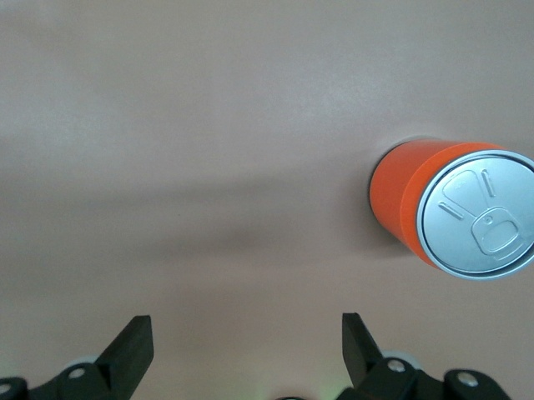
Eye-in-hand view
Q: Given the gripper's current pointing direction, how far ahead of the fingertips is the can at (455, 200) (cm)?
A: Approx. 22.9 centimetres.
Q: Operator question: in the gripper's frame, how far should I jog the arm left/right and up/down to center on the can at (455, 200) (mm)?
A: Shift 239 millimetres right and 34 millimetres up.
